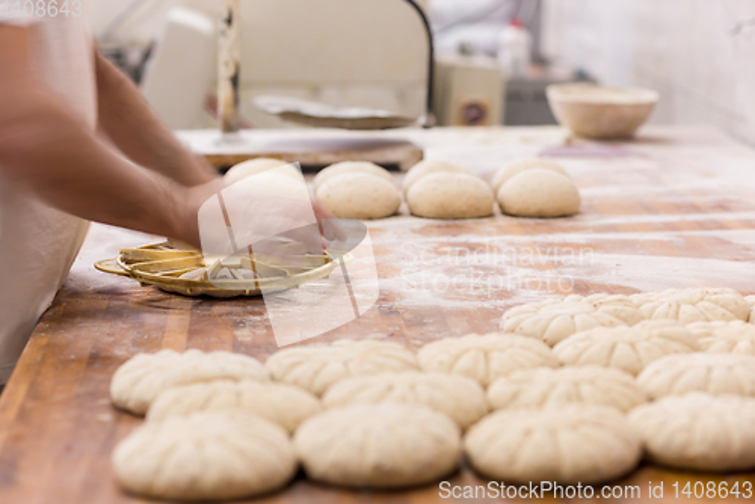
From the viewpoint of this photo, the bread dough at (239, 399) is 1.22 m away.
The camera sees the point at (728, 89) at a depth of 2.65 m.
The photo places the point at (563, 334) at a depth of 1.39 m.
Seen from the camera, the point at (181, 50) lies at a depth of 3.12 m.
The distance separating the bakery equipment at (216, 270) and the bread dough at (239, 399) is roughly 0.35 m.
The depth of the bakery equipment at (216, 270) is 1.54 m.
